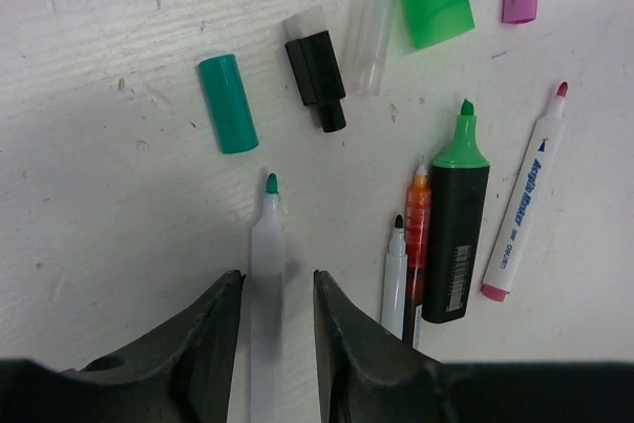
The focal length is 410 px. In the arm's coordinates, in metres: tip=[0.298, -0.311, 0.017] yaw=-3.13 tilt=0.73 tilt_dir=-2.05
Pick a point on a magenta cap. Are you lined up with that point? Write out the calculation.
Magenta cap: at (523, 2)
Spot straight below the gripper: (276, 273)
Gap right in the image ≈ 0.113 m
Gap up in the image ≈ 0.107 m
Image right, in the arm's axes = (cos(yaw), sin(yaw)) = (cos(-3.13), sin(-3.13)) = (-1.000, -0.012)
Image up, in the arm's axes = (-sin(yaw), cos(yaw)) = (0.012, -1.000)
Move = gap right · image right + gap up · image up = 0.113 · (-1.000, -0.012) + 0.107 · (0.012, -1.000) = (-0.112, -0.108) m
New position = tip + move = (0.298, -0.311) + (-0.112, -0.108) = (0.186, -0.419) m
Distance to move = √((-0.112)² + (-0.108)²) = 0.156 m
Lined up (within 0.02 m)? 0.156 ≥ 0.02, so no
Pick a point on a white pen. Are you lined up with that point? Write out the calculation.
White pen: at (269, 250)
Spot straight below the gripper: (276, 273)
Gap right in the image ≈ -0.003 m
Gap up in the image ≈ 0.009 m
Image right, in the arm's axes = (cos(yaw), sin(yaw)) = (cos(-3.13), sin(-3.13)) = (-1.000, -0.012)
Image up, in the arm's axes = (-sin(yaw), cos(yaw)) = (0.012, -1.000)
Move = gap right · image right + gap up · image up = -0.003 · (-1.000, -0.012) + 0.009 · (0.012, -1.000) = (0.003, -0.009) m
New position = tip + move = (0.298, -0.311) + (0.003, -0.009) = (0.301, -0.320) m
Distance to move = √(0.003² + (-0.009)²) = 0.009 m
Lined up (within 0.02 m)? 0.009 < 0.02, so yes
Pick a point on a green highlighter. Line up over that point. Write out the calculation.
Green highlighter: at (460, 171)
Spot straight below the gripper: (276, 273)
Gap right in the image ≈ 0.078 m
Gap up in the image ≈ 0.036 m
Image right, in the arm's axes = (cos(yaw), sin(yaw)) = (cos(-3.13), sin(-3.13)) = (-1.000, -0.012)
Image up, in the arm's axes = (-sin(yaw), cos(yaw)) = (0.012, -1.000)
Move = gap right · image right + gap up · image up = 0.078 · (-1.000, -0.012) + 0.036 · (0.012, -1.000) = (-0.078, -0.037) m
New position = tip + move = (0.298, -0.311) + (-0.078, -0.037) = (0.220, -0.348) m
Distance to move = √((-0.078)² + (-0.037)²) = 0.086 m
Lined up already (within 0.02 m)? 0.086 ≥ 0.02, so no
